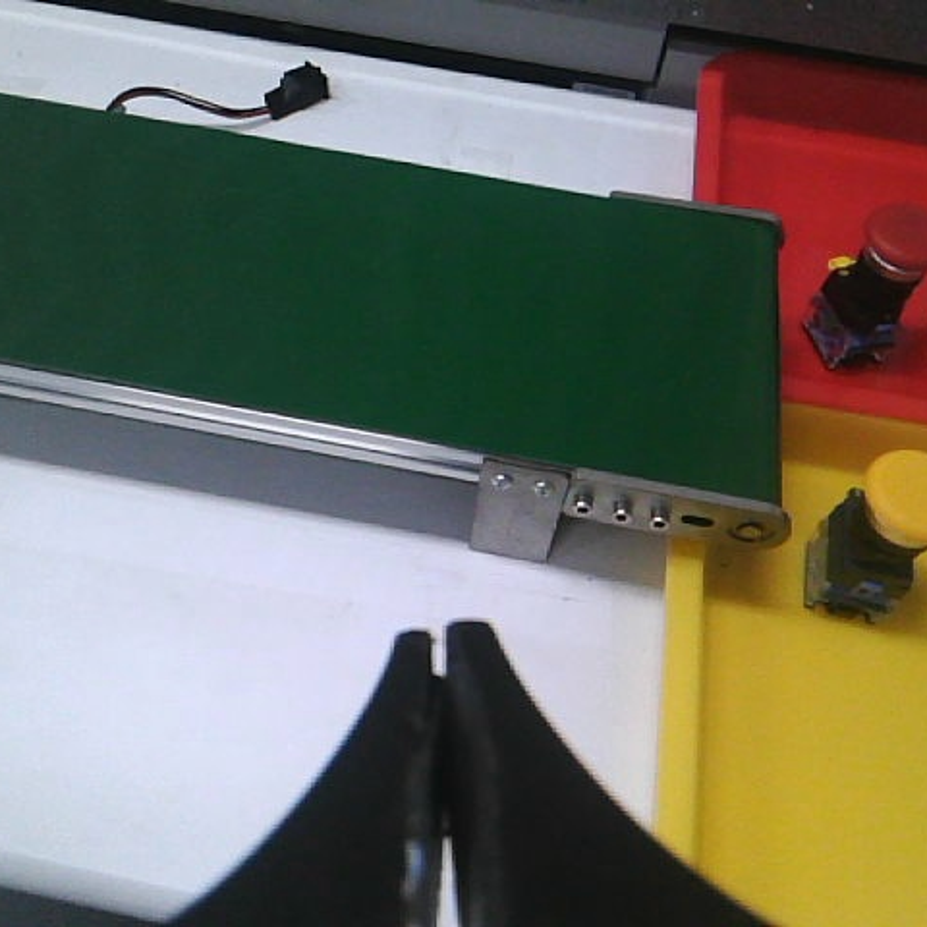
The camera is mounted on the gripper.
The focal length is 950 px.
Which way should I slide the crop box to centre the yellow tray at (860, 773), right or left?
right
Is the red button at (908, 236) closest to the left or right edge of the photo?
right
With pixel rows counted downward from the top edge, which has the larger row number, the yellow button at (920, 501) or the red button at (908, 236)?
the yellow button
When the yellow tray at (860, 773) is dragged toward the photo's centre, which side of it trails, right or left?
right
